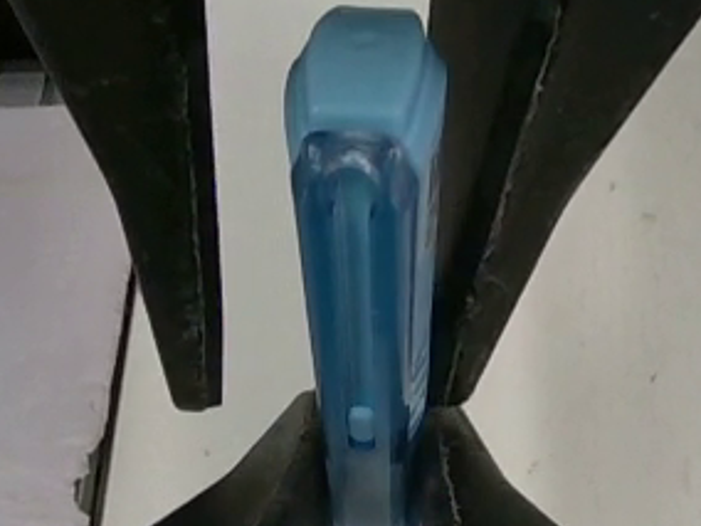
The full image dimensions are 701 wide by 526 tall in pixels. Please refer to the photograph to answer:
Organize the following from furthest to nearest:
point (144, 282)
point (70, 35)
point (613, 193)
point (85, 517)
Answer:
point (613, 193)
point (85, 517)
point (144, 282)
point (70, 35)

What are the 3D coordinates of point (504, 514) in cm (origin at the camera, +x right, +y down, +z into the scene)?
(1.5, 2.5, 9.5)

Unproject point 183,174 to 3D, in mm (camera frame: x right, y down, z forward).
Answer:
(-16, -9, 96)

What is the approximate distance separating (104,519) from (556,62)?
306 millimetres

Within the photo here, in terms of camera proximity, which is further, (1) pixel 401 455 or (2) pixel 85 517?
(2) pixel 85 517

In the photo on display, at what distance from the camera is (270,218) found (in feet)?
1.310

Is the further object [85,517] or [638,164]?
[638,164]

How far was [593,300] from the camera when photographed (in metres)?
0.364

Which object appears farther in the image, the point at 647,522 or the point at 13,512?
the point at 13,512

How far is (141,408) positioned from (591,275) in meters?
0.179

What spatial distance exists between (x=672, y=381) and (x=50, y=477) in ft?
0.762

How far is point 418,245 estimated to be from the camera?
95mm

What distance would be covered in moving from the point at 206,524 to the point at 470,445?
0.038 m

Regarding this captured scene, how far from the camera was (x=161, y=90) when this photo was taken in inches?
3.48

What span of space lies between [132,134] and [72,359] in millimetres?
307

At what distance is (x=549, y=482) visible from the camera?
0.336 metres

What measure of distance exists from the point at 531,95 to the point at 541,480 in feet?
0.875

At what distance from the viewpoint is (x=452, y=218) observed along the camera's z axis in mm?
108

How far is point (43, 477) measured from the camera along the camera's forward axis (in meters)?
0.363

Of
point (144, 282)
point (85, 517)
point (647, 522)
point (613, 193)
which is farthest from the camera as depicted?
point (613, 193)

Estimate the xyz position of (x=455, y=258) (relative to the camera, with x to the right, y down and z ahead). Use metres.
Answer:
(0.012, 0.000, 0.111)

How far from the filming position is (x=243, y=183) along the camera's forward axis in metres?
0.408

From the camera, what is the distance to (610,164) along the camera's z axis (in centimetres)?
38.9
